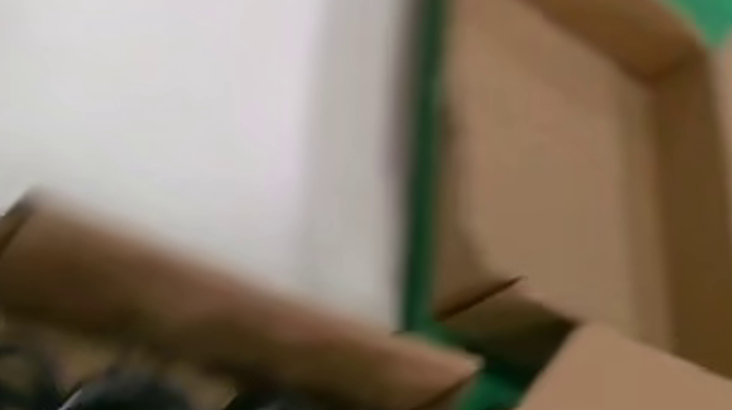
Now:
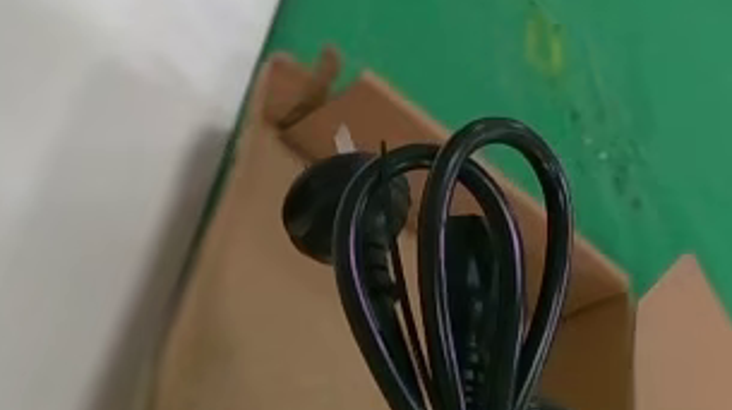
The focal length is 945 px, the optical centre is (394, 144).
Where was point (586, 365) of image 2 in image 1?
[687, 105]
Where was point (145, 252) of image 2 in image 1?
[395, 31]
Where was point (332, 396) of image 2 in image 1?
[525, 124]
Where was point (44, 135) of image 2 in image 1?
out of view
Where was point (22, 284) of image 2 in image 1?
[335, 48]
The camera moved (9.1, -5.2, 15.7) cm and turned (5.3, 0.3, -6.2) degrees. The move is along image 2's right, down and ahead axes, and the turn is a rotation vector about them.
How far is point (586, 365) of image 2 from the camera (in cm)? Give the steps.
Same point in image 1: (687, 105)
Lens distortion: small
With the camera's turn undone = (687, 105) rotated by (-5.3, -0.3, 6.2) degrees = (680, 224)
Disparity in y = 224 - 365 = -141 px
Pixels from centre = 224 - 144 = 80 px
Depth = (focal length · move down - pixels from centre · move ahead) / disparity = (945 · (-5.2) - 80 · 15.7) / (-141) = (-4914 - 1256) / (-141) = -6170 / (-141) = 43.8 cm
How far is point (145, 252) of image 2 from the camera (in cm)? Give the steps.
Same point in image 1: (395, 31)
Lens distortion: small
With the camera's turn undone = (395, 31) rotated by (-5.3, -0.3, 6.2) degrees = (397, 119)
Disparity in x = 397 - 145 = 252 px
Pixels from centre = 397 - 394 = 3 px
Depth = (focal length · move right - pixels from centre · move ahead) / disparity = (945 · 9.1 - 3 · 15.7) / 252 = (8599.5 - 47.1) / 252 = 8552.4 / 252 = 33.9 cm
